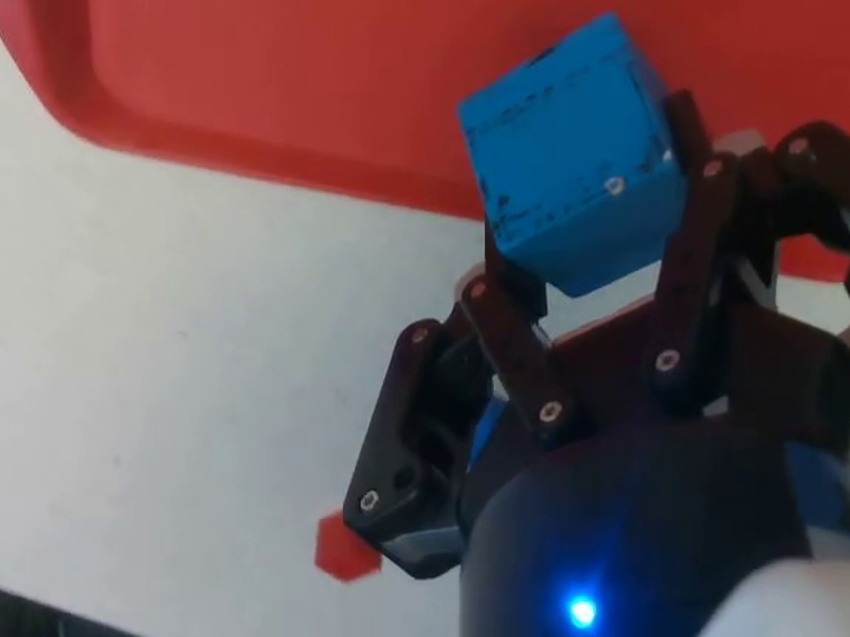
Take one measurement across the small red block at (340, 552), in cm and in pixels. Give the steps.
Real size ≈ 3.8 cm
Edges: (318, 528), (362, 575)
Size in pixels = √((362 - 318)² + (575 - 528)²) = 64 px
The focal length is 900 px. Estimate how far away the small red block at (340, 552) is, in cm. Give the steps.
Distance from the camera = focal length × real size / size in pixels = 900 × 3.8 / 64 = 53.4 cm
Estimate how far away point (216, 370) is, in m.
0.452
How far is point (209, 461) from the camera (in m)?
0.503
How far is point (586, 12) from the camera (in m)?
0.321
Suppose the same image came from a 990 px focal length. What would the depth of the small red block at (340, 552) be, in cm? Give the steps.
Distance from the camera = focal length × real size / size in pixels = 990 × 3.8 / 64 = 58.8 cm
